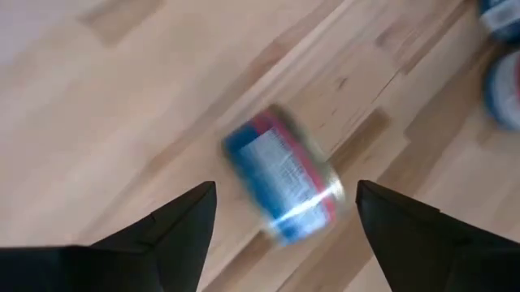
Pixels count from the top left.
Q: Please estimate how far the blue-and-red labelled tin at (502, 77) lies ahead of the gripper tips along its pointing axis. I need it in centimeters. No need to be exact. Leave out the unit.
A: 14
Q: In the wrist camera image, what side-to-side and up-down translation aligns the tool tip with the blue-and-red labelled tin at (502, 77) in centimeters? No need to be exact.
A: right by 20, up by 3
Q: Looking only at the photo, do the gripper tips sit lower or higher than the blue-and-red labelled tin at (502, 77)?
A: lower
